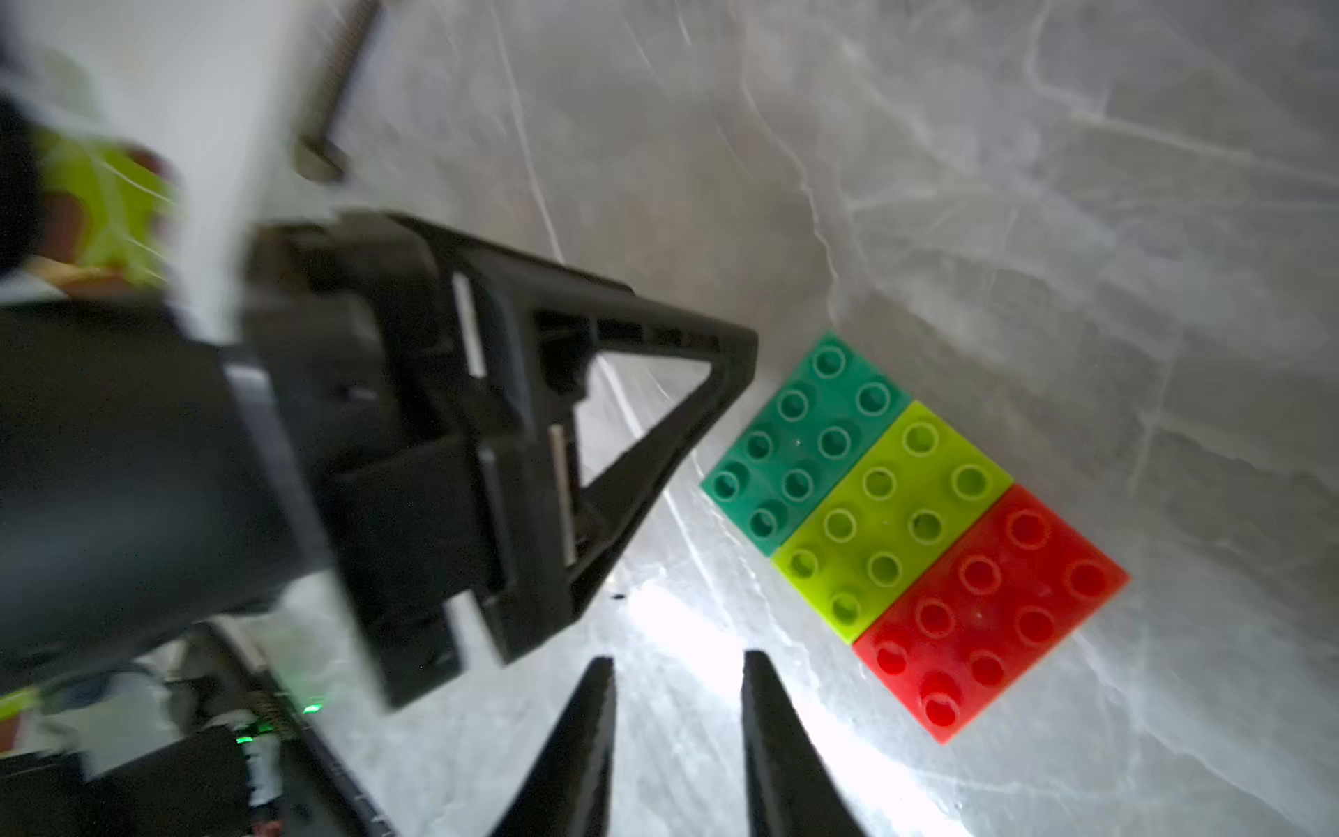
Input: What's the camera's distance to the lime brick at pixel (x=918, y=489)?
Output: roughly 0.133 m
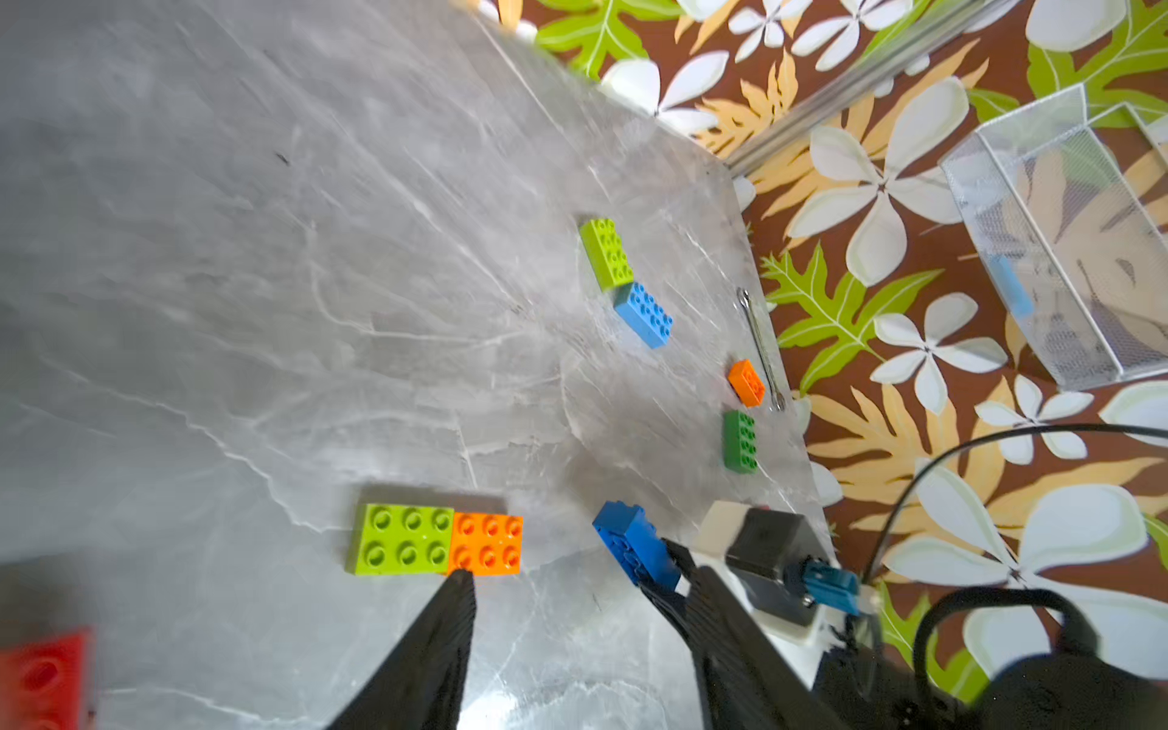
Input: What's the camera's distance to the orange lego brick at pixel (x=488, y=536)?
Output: roughly 0.248 m
